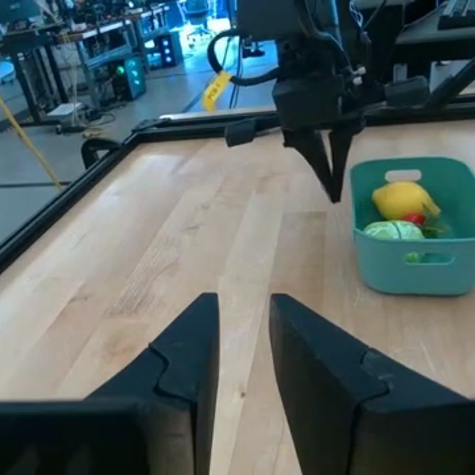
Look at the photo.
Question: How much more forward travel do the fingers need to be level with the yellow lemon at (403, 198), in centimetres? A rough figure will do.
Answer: 29 cm.

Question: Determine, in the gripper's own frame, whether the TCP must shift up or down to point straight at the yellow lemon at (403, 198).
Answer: Down.

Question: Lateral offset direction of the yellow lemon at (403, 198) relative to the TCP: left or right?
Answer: Right.

